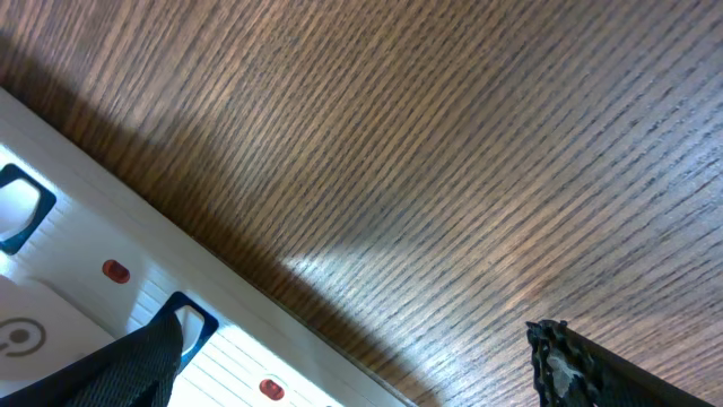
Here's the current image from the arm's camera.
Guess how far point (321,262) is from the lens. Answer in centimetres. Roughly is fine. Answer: That's 11 cm.
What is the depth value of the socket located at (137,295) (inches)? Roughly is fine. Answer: The socket located at (137,295) sits about 4 in away.
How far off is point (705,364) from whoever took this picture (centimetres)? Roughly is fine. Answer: 10 cm or so.
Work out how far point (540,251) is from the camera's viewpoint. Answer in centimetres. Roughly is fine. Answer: It's 10 cm away.
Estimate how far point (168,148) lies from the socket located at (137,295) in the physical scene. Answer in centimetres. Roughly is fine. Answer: Straight line: 4 cm.
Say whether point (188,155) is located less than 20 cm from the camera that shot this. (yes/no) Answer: yes
